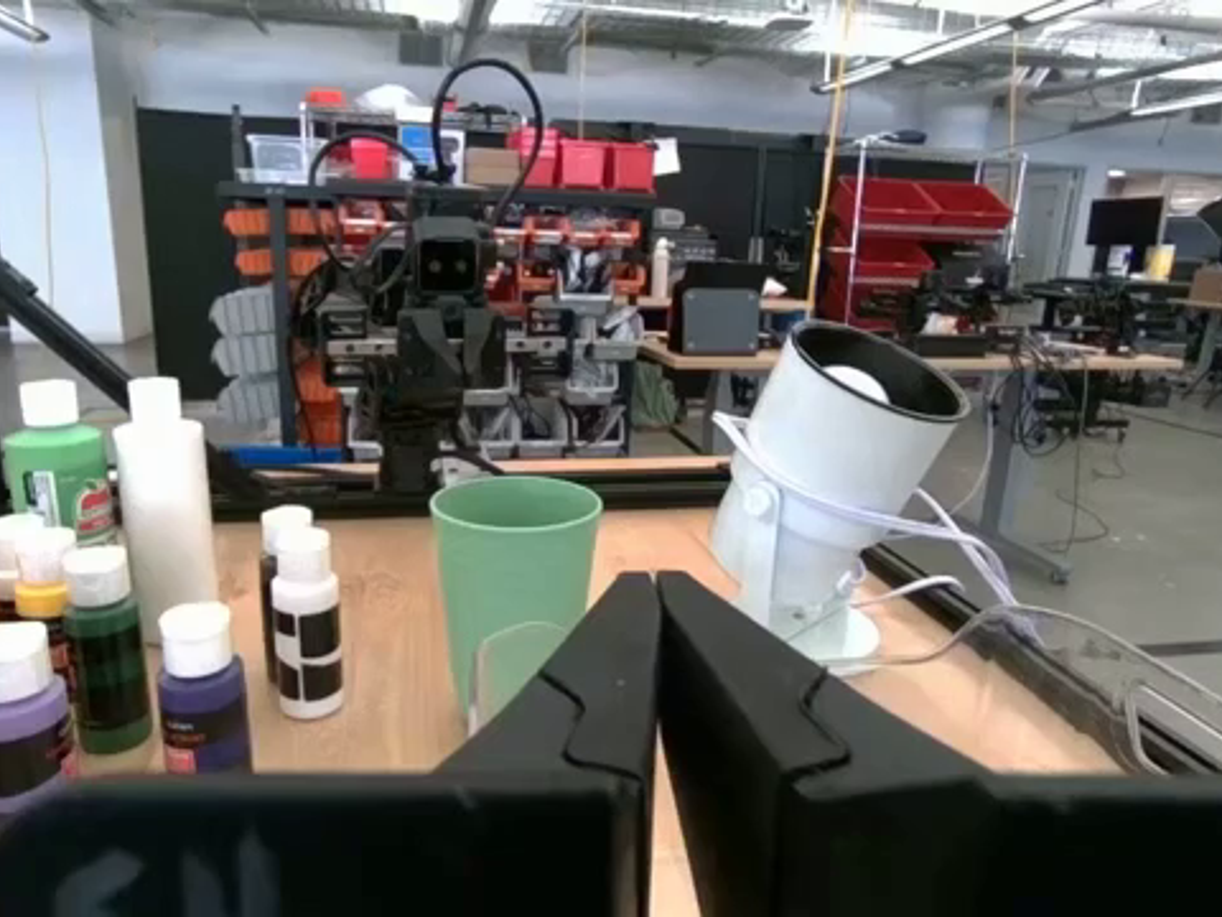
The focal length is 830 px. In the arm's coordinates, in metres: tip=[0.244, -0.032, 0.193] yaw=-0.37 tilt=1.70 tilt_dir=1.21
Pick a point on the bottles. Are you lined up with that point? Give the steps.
Bottles: pixel (31, 635)
Going straight down, the gripper lands: below the picture
Gap right in the picture ~ -0.219 m
Gap up in the picture ~ 0.193 m
Picture right, in the arm's axes = (cos(yaw), sin(yaw)) = (cos(-0.37), sin(-0.37)) = (0.932, -0.362)
Picture up, in the arm's axes = (-sin(yaw), cos(yaw)) = (0.362, 0.932)
Move = gap right * picture right + gap up * picture up = -0.219 * (0.932, -0.362) + 0.193 * (0.362, 0.932) = (-0.134, 0.259) m
New position = tip + move = (0.244, -0.032) + (-0.134, 0.259) = (0.110, 0.227) m
Distance to move = sqrt((-0.134)**2 + 0.259**2) = 0.292 m
Lined up (within 0.02 m)? 0.292 >= 0.02, so no
